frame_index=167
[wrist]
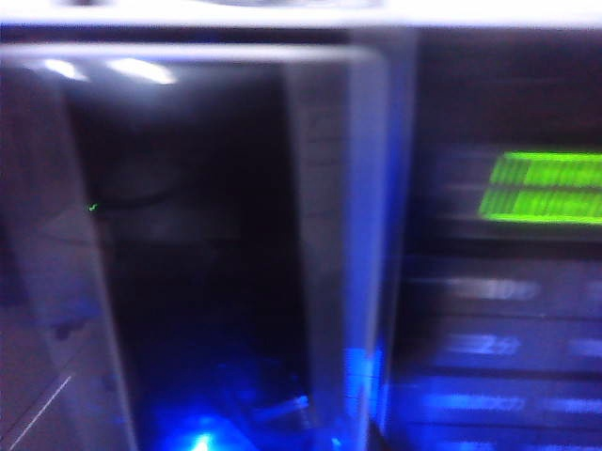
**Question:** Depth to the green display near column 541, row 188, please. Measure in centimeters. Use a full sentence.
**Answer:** The green display near column 541, row 188 lies at roughly 8.4 centimeters from the camera.

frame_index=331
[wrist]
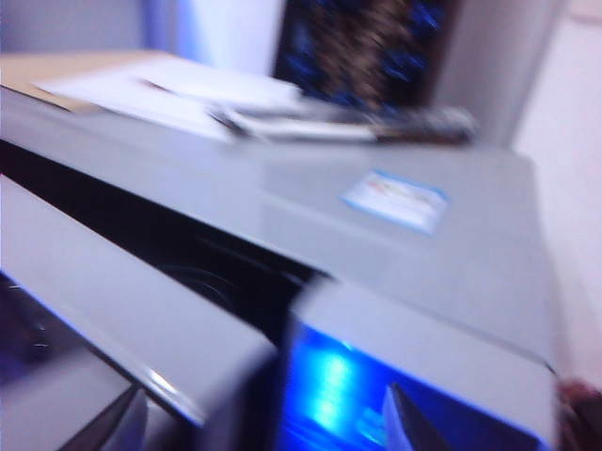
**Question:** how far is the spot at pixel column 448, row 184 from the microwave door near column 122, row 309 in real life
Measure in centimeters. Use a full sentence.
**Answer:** The spot at pixel column 448, row 184 lies at a distance from the microwave door near column 122, row 309 of about 21.1 centimeters.

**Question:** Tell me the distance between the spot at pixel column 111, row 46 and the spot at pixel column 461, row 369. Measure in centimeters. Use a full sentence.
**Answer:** The vector from the spot at pixel column 111, row 46 to the spot at pixel column 461, row 369 has a length of 73.2 centimeters.

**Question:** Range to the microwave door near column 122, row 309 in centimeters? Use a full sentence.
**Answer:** The picture puts the microwave door near column 122, row 309 at a depth of 13.5 centimeters.

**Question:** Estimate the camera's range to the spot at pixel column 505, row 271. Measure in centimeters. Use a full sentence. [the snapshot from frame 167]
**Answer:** The picture puts the spot at pixel column 505, row 271 at a depth of 9.0 centimeters.

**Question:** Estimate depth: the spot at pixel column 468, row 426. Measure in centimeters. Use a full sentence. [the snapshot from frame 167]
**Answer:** The distance between the lens and the spot at pixel column 468, row 426 is 10.4 centimeters.

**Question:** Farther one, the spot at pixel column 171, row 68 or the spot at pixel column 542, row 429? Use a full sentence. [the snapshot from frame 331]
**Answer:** Comparing the spot at pixel column 171, row 68 with the spot at pixel column 542, row 429, the object at greater depth is the spot at pixel column 171, row 68.

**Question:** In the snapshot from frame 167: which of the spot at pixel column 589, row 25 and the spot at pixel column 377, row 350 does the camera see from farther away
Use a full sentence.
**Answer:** Ranking the spot at pixel column 589, row 25 and the spot at pixel column 377, row 350 by depth, the farther comes out as the spot at pixel column 377, row 350.

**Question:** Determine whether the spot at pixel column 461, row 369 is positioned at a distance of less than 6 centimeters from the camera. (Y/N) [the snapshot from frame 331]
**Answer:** N

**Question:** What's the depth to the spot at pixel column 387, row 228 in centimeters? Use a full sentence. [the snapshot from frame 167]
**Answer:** The spot at pixel column 387, row 228 sits 8.8 centimeters from the camera.

